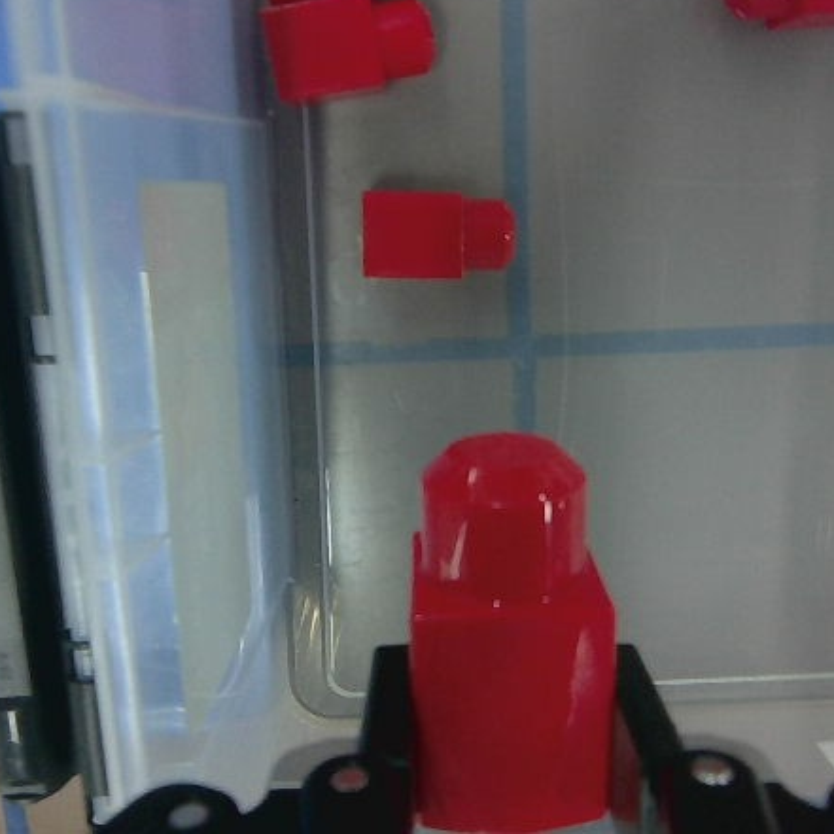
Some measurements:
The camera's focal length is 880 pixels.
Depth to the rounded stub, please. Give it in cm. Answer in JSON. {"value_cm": 13.3}
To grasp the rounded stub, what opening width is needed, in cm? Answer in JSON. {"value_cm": 2.5}
